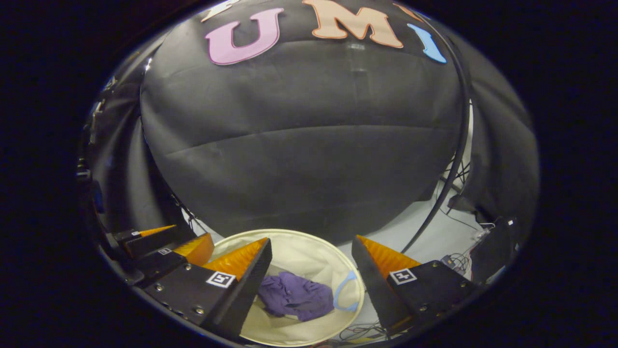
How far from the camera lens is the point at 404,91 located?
1.255 ft

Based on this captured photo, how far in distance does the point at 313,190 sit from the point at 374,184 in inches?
10.26

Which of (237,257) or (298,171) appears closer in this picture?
(237,257)

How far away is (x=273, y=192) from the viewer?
1.798 feet

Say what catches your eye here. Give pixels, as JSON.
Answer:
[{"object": "pale blue loop handle", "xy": [344, 294]}]

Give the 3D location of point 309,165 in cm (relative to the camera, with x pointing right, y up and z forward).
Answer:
(-0.3, 4.9, 50.8)

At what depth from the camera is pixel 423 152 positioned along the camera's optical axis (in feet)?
1.78

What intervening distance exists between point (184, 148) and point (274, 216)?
0.48 meters

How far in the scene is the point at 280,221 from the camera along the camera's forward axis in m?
0.65

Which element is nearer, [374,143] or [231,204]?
[374,143]

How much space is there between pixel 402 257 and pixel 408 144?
56.5 cm

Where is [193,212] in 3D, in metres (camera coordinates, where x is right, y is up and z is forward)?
(-0.500, -0.170, 0.507)

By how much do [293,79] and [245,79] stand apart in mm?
145

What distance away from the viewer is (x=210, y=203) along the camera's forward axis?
522mm

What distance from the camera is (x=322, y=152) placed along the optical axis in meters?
0.49

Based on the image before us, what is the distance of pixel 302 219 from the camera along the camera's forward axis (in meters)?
0.67

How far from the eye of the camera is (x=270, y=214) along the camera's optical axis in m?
0.61

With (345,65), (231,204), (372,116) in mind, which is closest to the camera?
(345,65)
